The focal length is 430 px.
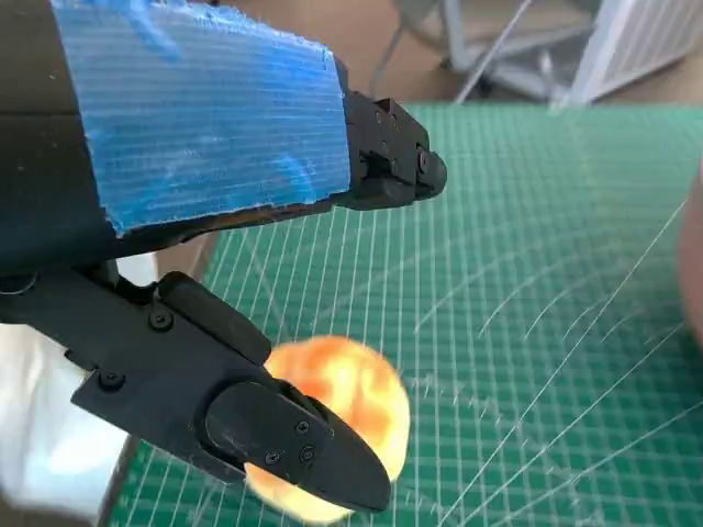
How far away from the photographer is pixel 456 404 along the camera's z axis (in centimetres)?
21.6

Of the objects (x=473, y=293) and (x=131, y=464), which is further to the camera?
(x=473, y=293)

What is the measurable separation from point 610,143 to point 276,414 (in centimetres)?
35.9

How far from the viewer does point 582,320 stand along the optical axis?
0.242m

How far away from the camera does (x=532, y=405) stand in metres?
0.213

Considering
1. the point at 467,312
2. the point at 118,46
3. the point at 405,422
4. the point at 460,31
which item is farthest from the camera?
the point at 460,31

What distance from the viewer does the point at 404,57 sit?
1.686 metres

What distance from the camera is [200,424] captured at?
0.080m

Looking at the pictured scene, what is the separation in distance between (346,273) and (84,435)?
0.533 ft

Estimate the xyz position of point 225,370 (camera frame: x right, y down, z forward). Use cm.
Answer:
(-2.4, 2.0, 8.3)

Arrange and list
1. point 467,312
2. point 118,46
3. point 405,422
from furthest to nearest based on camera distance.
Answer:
1. point 467,312
2. point 405,422
3. point 118,46

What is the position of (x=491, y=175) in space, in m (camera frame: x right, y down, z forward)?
(0.106, -0.068, 0.321)

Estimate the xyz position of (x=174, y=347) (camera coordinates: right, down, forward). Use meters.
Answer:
(-0.032, 0.015, 0.078)

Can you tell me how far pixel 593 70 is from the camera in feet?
4.183

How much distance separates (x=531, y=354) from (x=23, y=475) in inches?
10.08

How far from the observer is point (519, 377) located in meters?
0.223

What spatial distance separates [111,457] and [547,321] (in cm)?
23.7

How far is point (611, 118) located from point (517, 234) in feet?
0.551

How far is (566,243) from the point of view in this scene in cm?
27.7

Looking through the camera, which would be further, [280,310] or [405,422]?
[280,310]

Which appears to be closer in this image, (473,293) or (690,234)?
(690,234)

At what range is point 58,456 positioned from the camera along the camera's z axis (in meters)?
0.204
